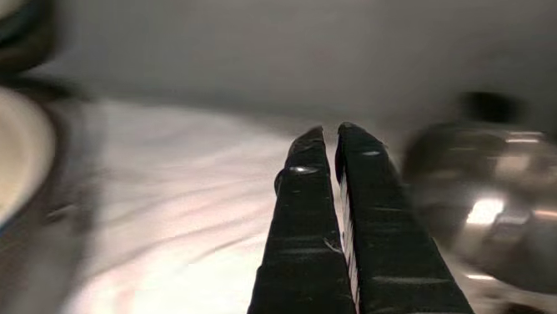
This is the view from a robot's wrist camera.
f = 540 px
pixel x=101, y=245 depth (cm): 55.2
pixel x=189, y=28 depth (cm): 70.0
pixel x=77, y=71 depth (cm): 76.2
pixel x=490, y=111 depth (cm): 63.5
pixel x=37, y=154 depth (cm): 43.7
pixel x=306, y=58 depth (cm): 73.1
